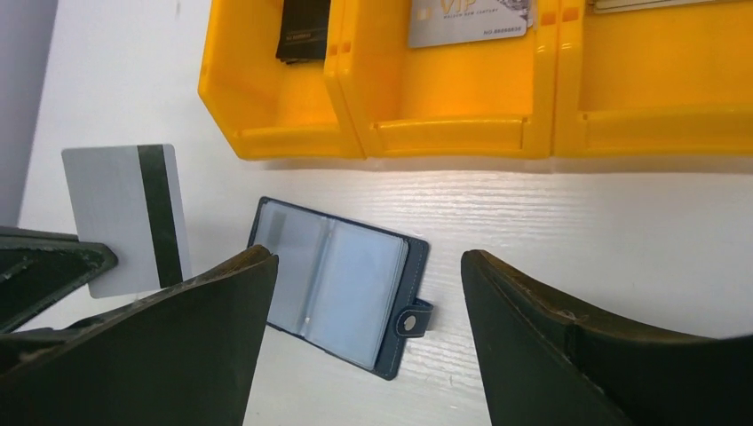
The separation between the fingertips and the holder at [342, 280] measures 15 cm.
